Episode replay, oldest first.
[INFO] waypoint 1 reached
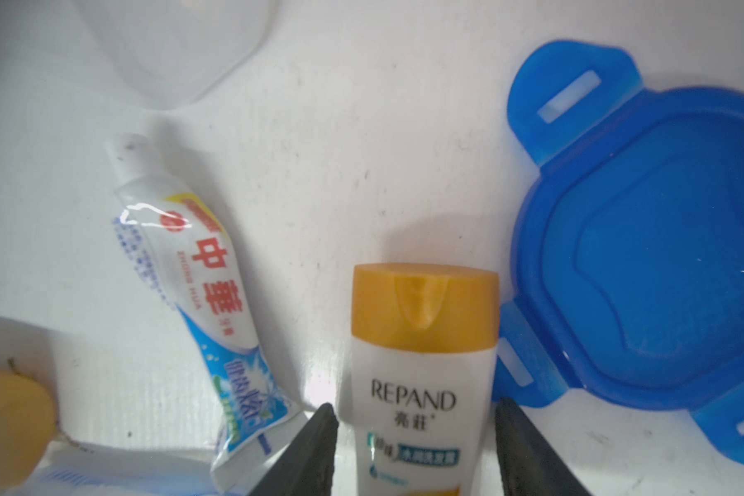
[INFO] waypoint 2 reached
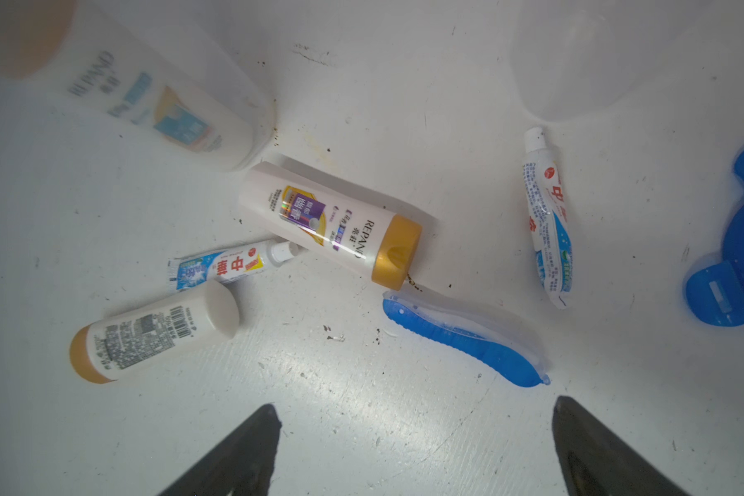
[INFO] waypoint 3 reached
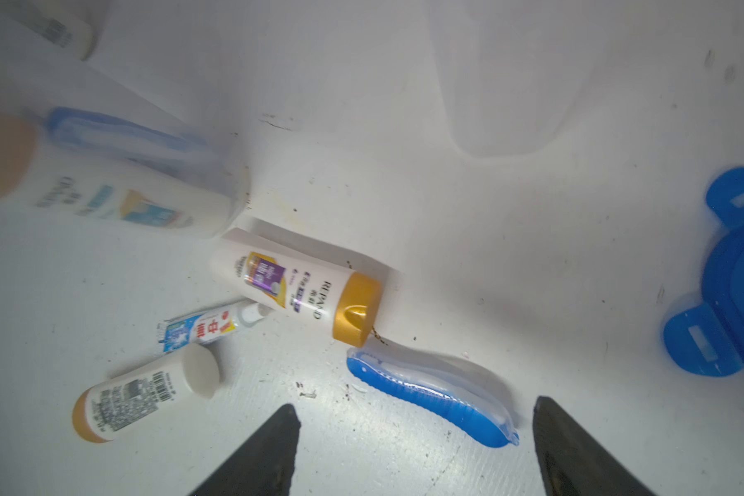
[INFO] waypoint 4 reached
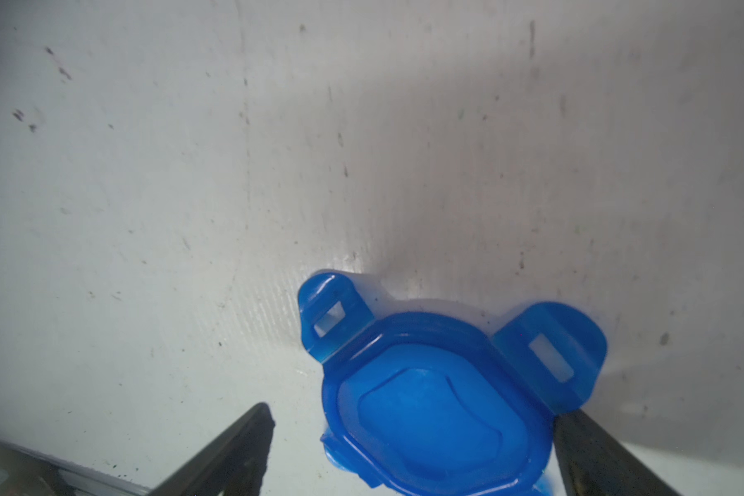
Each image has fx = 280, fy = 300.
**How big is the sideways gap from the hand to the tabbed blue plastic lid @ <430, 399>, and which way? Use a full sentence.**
The left-right offset of the tabbed blue plastic lid @ <430, 399> with respect to the end effector is 10 millimeters to the right.

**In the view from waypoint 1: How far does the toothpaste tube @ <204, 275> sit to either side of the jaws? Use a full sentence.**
The off-center distance of the toothpaste tube @ <204, 275> from the gripper centerline is 62 millimeters to the left.

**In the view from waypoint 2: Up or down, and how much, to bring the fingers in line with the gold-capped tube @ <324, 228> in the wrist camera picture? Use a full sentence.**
On the wrist cam picture, the gold-capped tube @ <324, 228> is away from where the fingers aim, vertically, by 28 millimeters up.

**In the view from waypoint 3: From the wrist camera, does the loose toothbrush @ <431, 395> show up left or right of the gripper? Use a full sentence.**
With respect to the fingers, the loose toothbrush @ <431, 395> is located on the right.

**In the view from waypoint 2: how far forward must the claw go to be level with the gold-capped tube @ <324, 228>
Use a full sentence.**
Only counting the approach direction, the gold-capped tube @ <324, 228> is forward of the fingertip plane by 97 millimeters.

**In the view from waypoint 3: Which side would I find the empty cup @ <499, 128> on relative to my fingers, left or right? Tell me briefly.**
The empty cup @ <499, 128> lies to the gripper's right.

